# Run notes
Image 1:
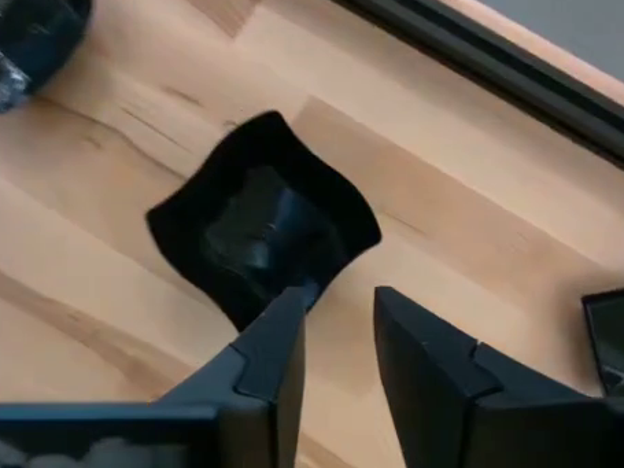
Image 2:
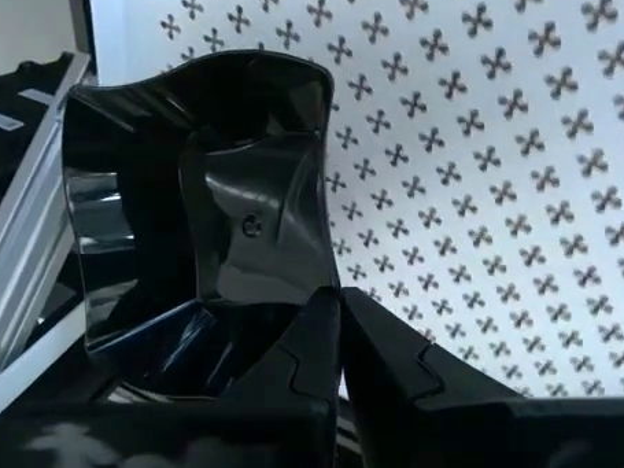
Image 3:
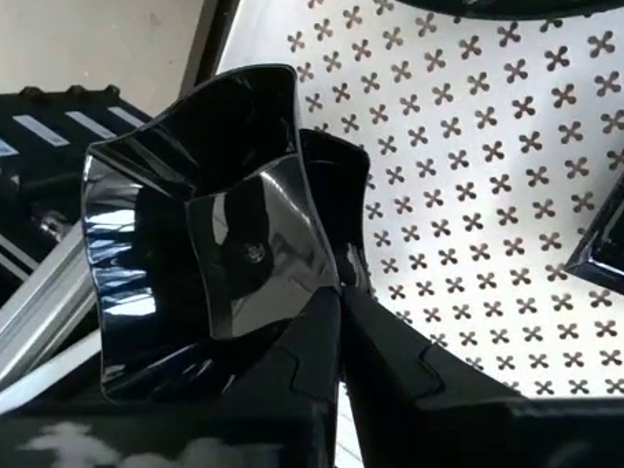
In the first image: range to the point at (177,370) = 0.243 meters.
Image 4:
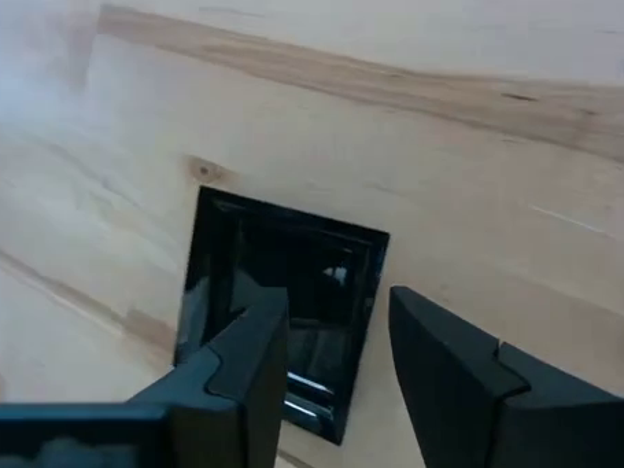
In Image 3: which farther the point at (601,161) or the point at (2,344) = The point at (2,344).
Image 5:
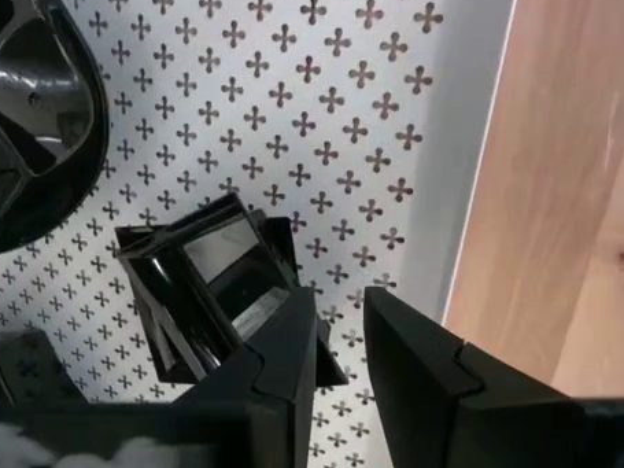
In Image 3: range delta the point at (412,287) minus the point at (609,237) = 0.043 meters.
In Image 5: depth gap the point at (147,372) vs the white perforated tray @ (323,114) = 0.055 meters.
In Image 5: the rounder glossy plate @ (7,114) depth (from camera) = 0.129 meters.
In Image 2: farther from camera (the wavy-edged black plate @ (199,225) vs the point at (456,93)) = The wavy-edged black plate @ (199,225).
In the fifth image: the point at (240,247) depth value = 0.140 meters.
